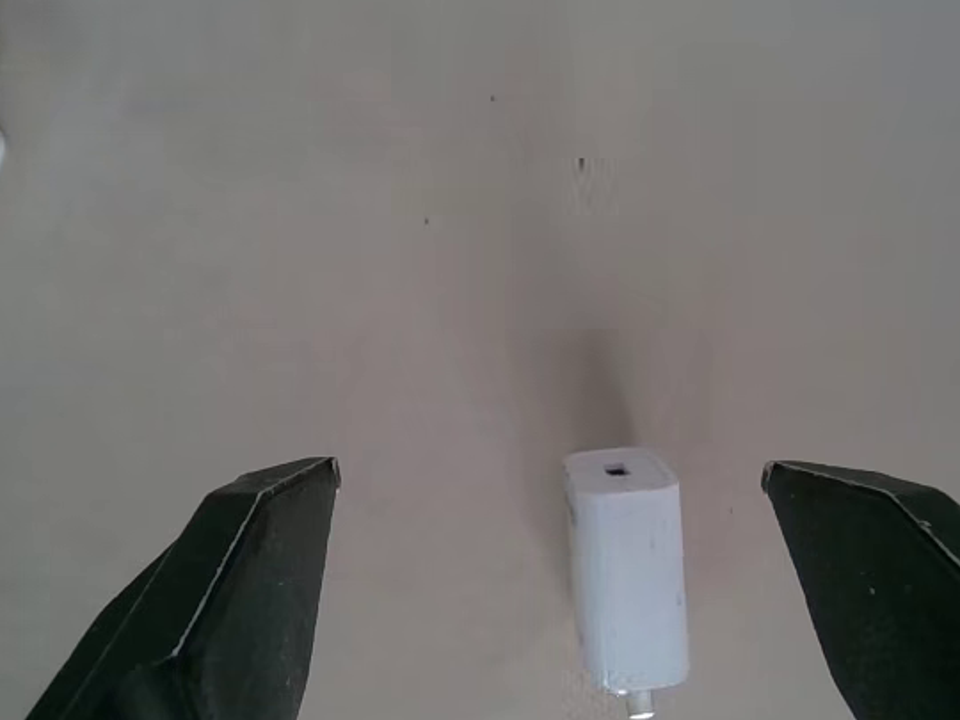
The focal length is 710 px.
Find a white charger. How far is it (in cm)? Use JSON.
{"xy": [624, 560], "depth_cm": 14.6}
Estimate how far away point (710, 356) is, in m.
0.169
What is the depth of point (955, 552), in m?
0.067
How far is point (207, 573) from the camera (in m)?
0.066
